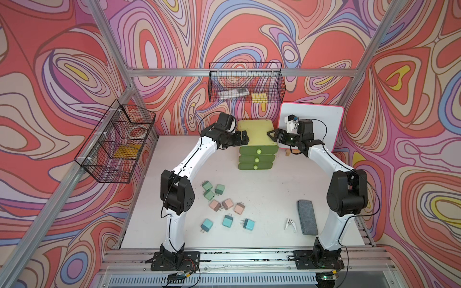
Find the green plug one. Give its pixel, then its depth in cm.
(207, 185), 96.1 cm
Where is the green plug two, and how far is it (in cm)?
(220, 188), 95.5 cm
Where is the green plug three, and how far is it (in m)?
(208, 194), 0.923 m
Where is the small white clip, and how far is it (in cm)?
(289, 221), 83.9 cm
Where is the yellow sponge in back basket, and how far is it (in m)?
(257, 95), 0.920 m
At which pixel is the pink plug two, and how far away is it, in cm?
(228, 203), 89.7 cm
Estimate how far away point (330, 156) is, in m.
0.610
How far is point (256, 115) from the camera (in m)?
1.151
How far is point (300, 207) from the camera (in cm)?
86.7
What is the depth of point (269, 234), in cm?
82.2
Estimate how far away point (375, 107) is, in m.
0.813
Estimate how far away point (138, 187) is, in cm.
103.2
